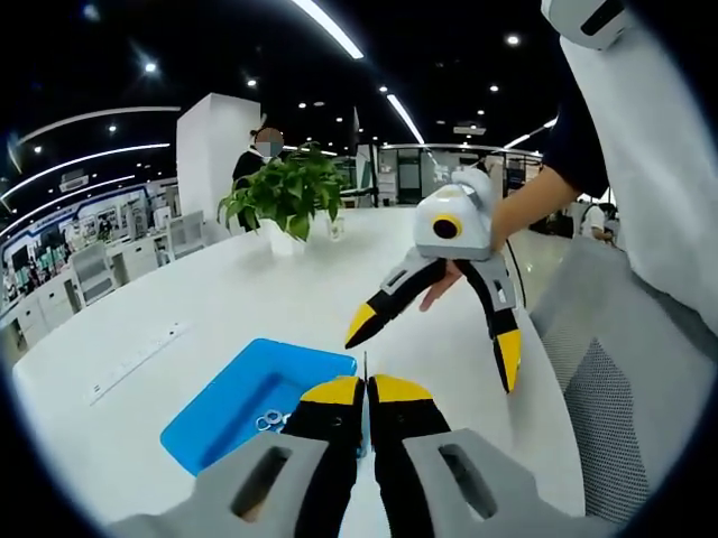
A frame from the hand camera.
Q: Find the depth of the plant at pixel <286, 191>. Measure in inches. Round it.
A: About 23 inches.
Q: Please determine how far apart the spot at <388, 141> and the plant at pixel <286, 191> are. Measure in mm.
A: Roughly 5588 millimetres.
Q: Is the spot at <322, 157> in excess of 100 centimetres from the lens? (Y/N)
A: N
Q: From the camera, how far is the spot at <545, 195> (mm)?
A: 237 millimetres or so.
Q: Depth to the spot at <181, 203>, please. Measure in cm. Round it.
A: I'd estimate 276 centimetres.
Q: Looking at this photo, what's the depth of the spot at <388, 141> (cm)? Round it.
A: Its depth is about 524 centimetres.
